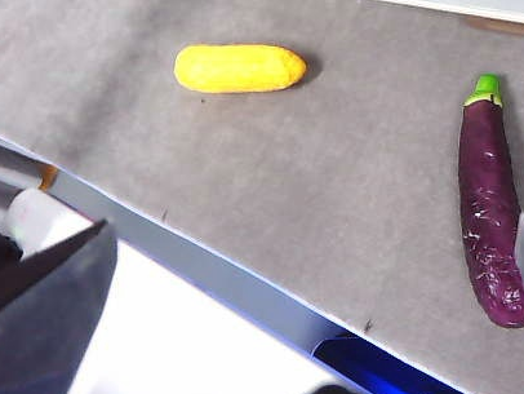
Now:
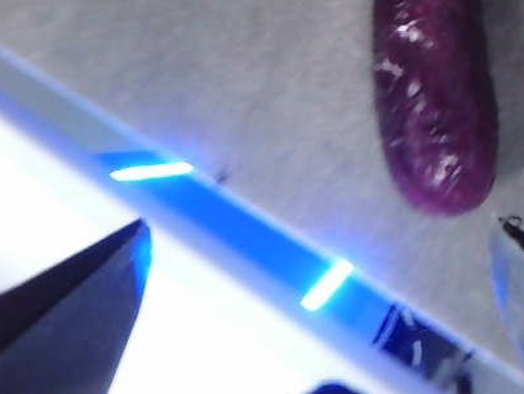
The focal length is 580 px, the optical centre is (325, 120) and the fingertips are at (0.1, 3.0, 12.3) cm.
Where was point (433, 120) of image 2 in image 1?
[499, 260]
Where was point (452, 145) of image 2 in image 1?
[512, 276]
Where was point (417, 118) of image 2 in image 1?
[491, 260]
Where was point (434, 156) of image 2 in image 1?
[503, 283]
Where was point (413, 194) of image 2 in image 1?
[493, 309]
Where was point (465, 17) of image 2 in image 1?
[511, 210]
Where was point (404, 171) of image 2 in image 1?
[486, 293]
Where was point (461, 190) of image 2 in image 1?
[521, 304]
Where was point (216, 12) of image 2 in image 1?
[364, 223]
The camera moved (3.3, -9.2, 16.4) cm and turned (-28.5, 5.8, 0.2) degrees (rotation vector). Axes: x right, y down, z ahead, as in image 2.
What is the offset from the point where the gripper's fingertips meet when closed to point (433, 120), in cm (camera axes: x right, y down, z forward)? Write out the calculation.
Same point in image 1: (499, 260)
Lens distortion: small
With the camera's turn undone = (499, 260) rotated by (28.5, -5.8, -0.2) degrees = (436, -35)
Parallax in y = -35 - 120 = -155 px
Pixels from centre = -35 - 120 = -155 px
Depth = (focal length · move down - pixels from centre · move ahead) / parallax = (580 · (-9.2) - (-155) · 16.4) / (-155) = (-5336 - (-2542)) / (-155) = -2794 / (-155) = 18.0 cm
Right of the camera = (x - centre x) · depth / focal length = (433 - 325) · 18.0 / 580 = 3.4 cm
Down from the camera = (y - centre y) · depth / focal length = (120 - 120) · 18.0 / 580 = 0.0 cm
From the fingertips = (right, down, depth) - fingertips = (3.4, 0.0, 18.0) - (0.1, 3.0, 12.3) = (3.3, -3.0, 5.7) cm
Between the fingers? no
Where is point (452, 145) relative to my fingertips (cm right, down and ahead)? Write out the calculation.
Same point in image 1: (512, 276)
Lens distortion: small
With the camera's turn undone = (512, 276) rotated by (28.5, -5.8, -0.2) degrees = (447, -20)
Parallax in y = -20 - 145 = -165 px
Pixels from centre = -20 - 120 = -140 px
Depth = (focal length · move down - pixels from centre · move ahead) / parallax = (580 · (-9.2) - (-140) · 16.4) / (-165) = (-5336 - (-2296)) / (-165) = -3040 / (-165) = 18.4 cm
Right of the camera = (x - centre x) · depth / focal length = (452 - 325) · 18.4 / 580 = 4.0 cm
Down from the camera = (y - centre y) · depth / focal length = (145 - 120) · 18.4 / 580 = 0.8 cm
From the fingertips = (right, down, depth) - fingertips = (4.0, 0.8, 18.4) - (0.1, 3.0, 12.3) = (3.9, -2.2, 6.1) cm
Between the fingers? no
